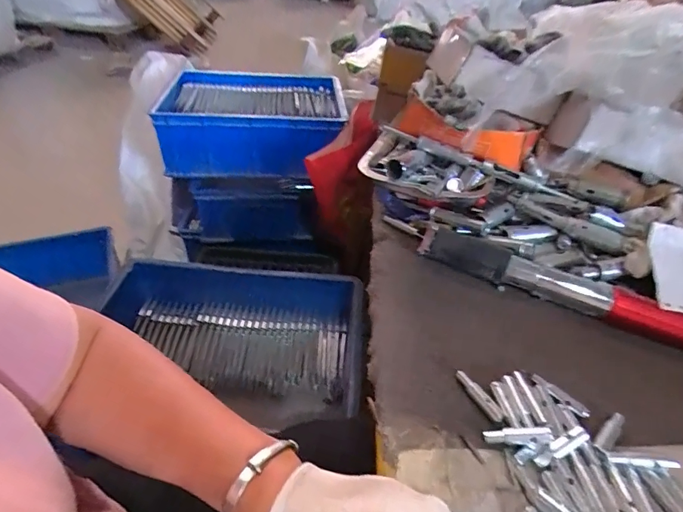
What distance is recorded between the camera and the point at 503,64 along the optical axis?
563 mm

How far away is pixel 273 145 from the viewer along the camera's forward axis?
3.019ft

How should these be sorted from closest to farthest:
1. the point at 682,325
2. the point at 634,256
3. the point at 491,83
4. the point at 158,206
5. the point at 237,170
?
the point at 682,325, the point at 634,256, the point at 491,83, the point at 237,170, the point at 158,206

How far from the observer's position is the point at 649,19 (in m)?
0.526

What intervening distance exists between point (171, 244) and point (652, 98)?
3.786 ft

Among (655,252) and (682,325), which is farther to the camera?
(655,252)

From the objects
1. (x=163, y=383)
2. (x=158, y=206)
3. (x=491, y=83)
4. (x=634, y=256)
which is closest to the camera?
(x=163, y=383)

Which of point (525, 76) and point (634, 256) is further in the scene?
point (525, 76)

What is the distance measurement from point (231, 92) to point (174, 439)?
3.111ft

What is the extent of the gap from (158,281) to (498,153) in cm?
58.3

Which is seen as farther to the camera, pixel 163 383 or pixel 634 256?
pixel 634 256

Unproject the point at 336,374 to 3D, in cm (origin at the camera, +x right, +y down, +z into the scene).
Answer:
(-0.8, 19.8, 68.9)

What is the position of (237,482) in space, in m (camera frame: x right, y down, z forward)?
(-0.066, 0.143, 0.261)

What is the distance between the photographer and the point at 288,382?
0.702 metres

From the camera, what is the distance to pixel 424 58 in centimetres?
71.3

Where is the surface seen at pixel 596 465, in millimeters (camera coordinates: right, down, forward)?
(203, 167, 328)

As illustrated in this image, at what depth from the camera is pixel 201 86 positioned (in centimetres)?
104.9

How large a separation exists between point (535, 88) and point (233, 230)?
70.8cm

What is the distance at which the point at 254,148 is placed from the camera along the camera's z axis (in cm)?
92.8

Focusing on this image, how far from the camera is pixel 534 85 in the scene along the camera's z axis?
0.558m

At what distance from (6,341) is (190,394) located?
12.3 centimetres

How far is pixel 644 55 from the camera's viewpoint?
1.756 feet

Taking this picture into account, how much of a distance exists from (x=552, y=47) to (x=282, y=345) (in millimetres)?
585
